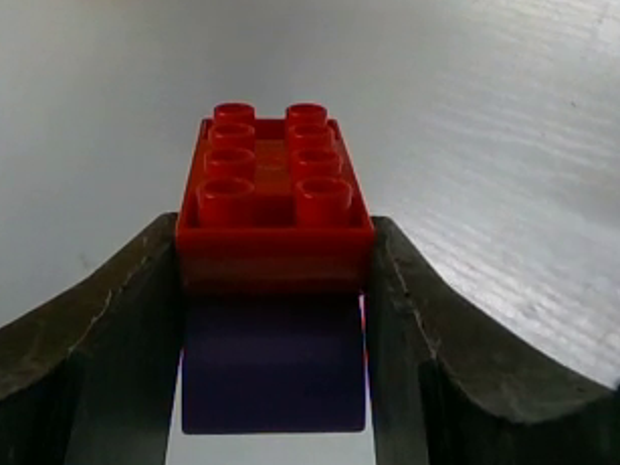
Question: The red lego seen at (273,182) — depth?
1: 14.6 centimetres
2: 27.7 centimetres
Answer: 1

Question: Estimate the camera's range to the purple lego seen at (273,362).
1: 13.2 centimetres
2: 27.8 centimetres
Answer: 1

Question: What's the extra depth of pixel (188,148) beyond pixel (417,13)?
1: 10.5 centimetres
2: 7.5 centimetres
Answer: 2

Question: Which is further into the scene, pixel (168,116) or pixel (79,310)?
1: pixel (79,310)
2: pixel (168,116)
Answer: 2

Question: Tell me the distance between the camera and pixel (513,140).
1: 101.2 centimetres
2: 26.5 centimetres
3: 51.8 centimetres
4: 198.0 centimetres
Answer: 2

Question: How much distance separates the camera from pixel (453,166)?
1: 7.5 centimetres
2: 11.7 centimetres
3: 27.9 centimetres
4: 18.0 centimetres
Answer: 3

